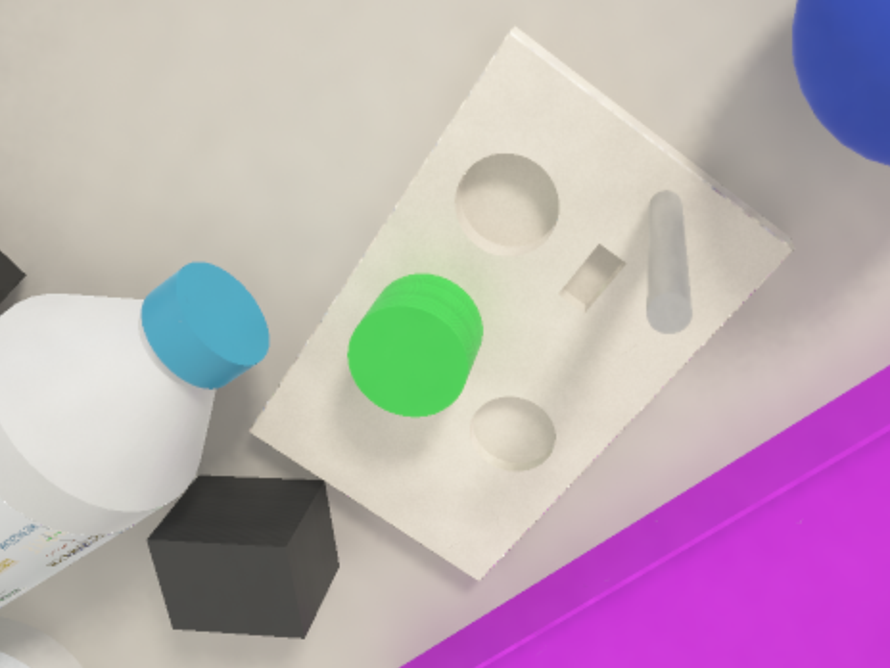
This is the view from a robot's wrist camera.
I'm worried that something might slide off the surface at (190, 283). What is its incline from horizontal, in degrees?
90
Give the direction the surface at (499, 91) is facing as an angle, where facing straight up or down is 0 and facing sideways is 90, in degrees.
0
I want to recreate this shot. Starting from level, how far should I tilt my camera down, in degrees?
63
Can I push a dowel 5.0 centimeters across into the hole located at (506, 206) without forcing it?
no
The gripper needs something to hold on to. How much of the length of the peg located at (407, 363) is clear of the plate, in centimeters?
2.3
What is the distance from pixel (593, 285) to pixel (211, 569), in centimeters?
14.0
